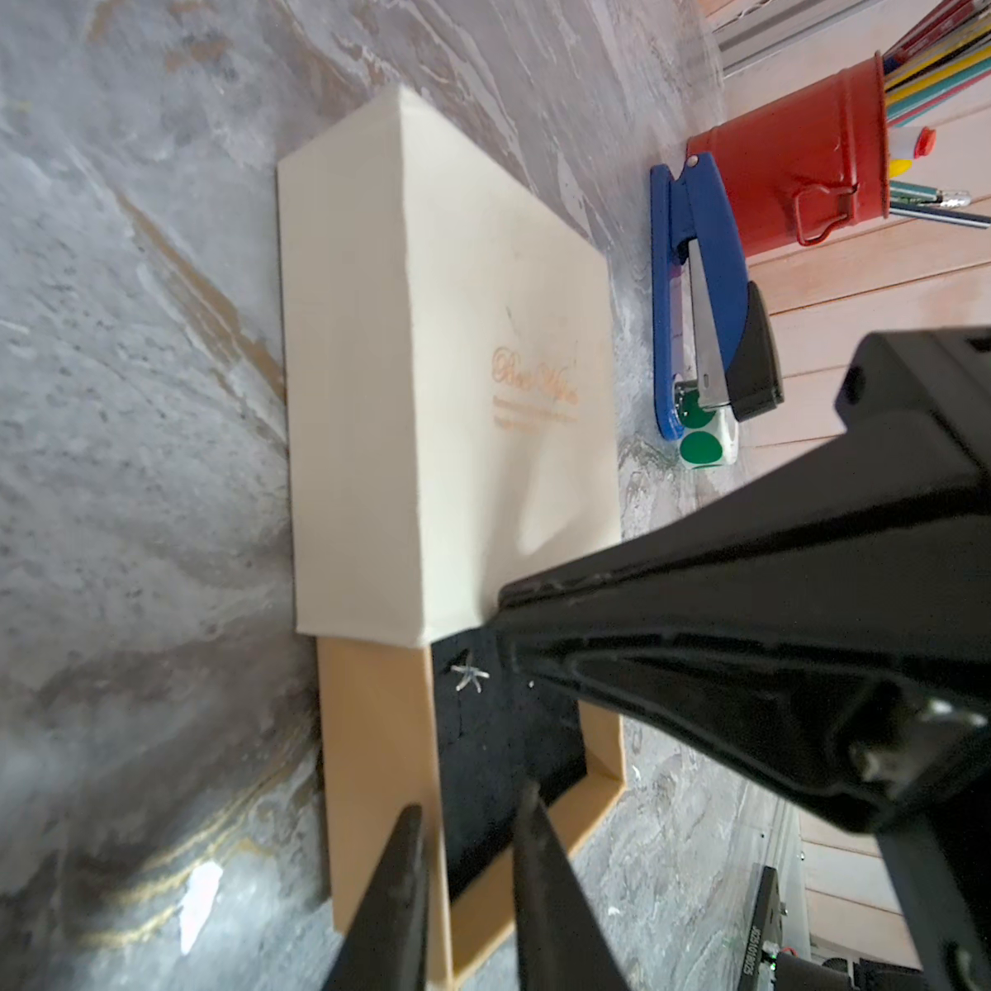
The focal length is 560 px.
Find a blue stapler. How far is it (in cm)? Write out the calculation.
Position in the image: (737, 386)
Edges: (663, 165), (723, 414)
Apparent size = √((723 − 663)² + (414 − 165)²) = 256 px
True size ≈ 14.7 cm
Distance = focal length × true size ÷ apparent size = 560 × 14.7 ÷ 256 = 32.2 cm
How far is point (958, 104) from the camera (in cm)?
51.1
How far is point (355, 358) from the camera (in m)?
0.103
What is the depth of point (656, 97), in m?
0.348
